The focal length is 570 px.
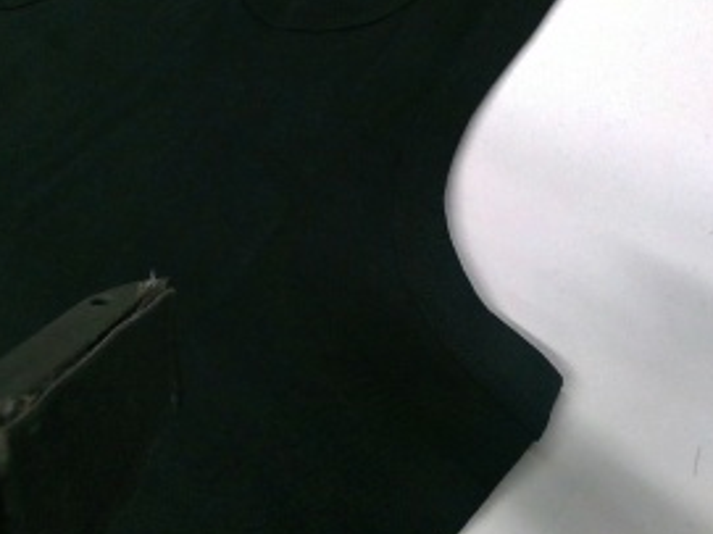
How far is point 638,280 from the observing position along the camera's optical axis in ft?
0.508

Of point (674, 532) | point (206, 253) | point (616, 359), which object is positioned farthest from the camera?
point (206, 253)

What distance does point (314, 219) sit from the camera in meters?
0.186

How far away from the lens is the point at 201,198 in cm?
20.2

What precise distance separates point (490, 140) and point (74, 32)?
196 millimetres

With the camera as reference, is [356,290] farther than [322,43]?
No

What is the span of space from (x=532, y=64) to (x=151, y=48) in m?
0.158

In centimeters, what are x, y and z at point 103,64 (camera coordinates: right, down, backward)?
(-10.6, -8.6, -24.8)

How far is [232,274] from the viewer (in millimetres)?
184

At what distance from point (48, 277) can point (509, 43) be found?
0.181 metres

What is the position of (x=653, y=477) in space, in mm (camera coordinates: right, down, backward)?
(72, 51, -133)

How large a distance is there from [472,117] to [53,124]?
0.550ft

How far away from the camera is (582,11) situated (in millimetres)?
203

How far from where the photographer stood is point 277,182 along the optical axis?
196 mm

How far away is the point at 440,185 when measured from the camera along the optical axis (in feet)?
0.595

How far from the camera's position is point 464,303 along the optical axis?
0.161 metres

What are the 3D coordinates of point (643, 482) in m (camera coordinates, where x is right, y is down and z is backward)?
(0.069, 0.052, -0.133)

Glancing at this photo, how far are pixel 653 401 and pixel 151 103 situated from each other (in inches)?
8.07

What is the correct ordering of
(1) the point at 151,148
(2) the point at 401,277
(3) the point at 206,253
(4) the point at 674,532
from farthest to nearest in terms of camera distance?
(1) the point at 151,148, (3) the point at 206,253, (2) the point at 401,277, (4) the point at 674,532

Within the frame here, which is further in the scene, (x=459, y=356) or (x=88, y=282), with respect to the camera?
(x=88, y=282)

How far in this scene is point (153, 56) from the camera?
0.243 metres

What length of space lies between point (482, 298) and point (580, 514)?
0.061m
